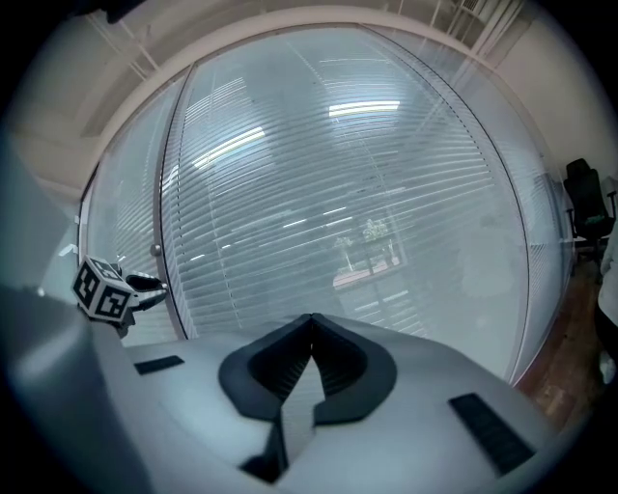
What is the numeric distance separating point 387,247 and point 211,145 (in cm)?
50.6

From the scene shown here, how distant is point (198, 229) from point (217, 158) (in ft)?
0.61

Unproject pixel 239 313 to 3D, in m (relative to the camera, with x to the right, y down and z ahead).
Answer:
(-0.151, 0.148, 0.280)

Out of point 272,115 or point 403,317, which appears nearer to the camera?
point 403,317

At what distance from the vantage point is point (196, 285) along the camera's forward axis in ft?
0.95

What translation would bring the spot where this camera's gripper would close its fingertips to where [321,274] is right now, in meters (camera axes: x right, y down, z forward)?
(0.028, 0.004, 0.168)

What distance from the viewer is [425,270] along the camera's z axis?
25.9 centimetres

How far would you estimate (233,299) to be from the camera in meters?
0.28

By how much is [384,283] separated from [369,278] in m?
0.03

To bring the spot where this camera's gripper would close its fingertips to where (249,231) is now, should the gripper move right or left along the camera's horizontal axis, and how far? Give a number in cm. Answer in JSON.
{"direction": "left", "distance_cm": 11.8}

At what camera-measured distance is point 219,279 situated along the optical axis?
28.7cm

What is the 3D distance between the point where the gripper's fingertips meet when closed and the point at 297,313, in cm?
18.6

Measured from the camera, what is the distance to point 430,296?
0.26m

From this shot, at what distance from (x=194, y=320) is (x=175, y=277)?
120 millimetres

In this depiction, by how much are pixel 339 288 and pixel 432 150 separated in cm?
41.2

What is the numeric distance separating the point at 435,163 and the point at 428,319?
374 mm

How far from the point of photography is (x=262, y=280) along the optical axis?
0.921ft

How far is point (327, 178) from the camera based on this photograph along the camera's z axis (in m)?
0.28

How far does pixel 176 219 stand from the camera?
0.30 m

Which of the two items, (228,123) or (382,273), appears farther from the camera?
(228,123)

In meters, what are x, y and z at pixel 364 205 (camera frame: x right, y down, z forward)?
(0.108, -0.077, 0.275)

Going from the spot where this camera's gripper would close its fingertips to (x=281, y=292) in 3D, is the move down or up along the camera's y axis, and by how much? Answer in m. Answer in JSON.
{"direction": "down", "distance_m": 0.043}

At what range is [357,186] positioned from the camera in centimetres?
27.7

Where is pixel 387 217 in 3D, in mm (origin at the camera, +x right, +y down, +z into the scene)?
(156, -54, 270)
